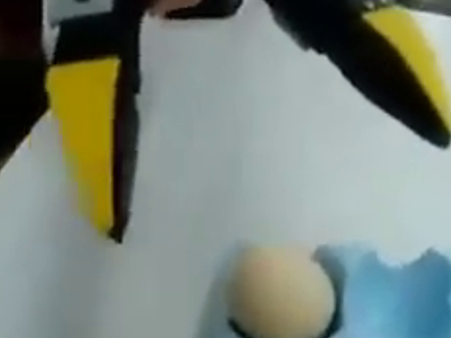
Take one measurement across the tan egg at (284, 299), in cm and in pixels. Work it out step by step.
True size: about 4.0 cm
Edges: (227, 299), (334, 299)
Size in pixels = 334 - 227 = 107 px
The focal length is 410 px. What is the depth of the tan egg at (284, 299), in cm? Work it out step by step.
Depth = focal length * true size / size in pixels = 410 * 4.0 / 107 = 15.3 cm
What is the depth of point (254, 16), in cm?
40.5
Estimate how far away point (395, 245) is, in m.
0.207
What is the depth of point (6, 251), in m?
0.216
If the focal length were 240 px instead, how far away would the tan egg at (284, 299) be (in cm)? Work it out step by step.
Depth = focal length * true size / size in pixels = 240 * 4.0 / 107 = 9.0 cm
